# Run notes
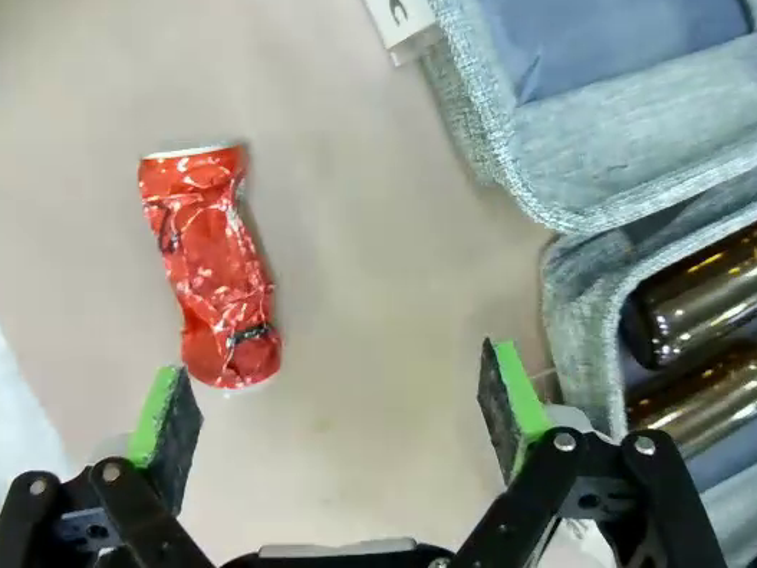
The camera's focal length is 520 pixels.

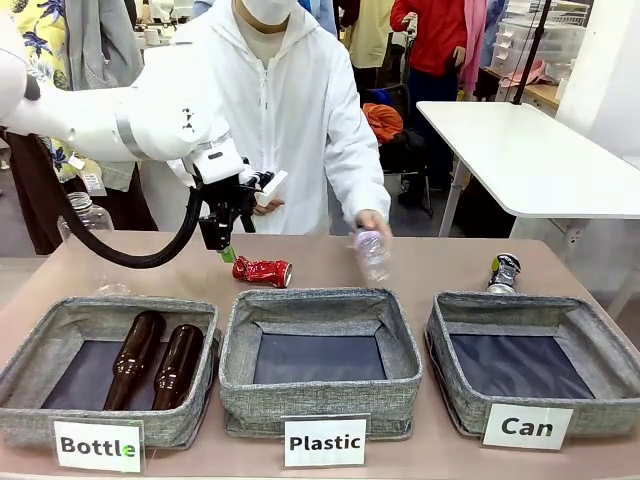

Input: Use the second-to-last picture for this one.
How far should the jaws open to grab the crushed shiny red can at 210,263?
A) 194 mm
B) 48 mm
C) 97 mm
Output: B
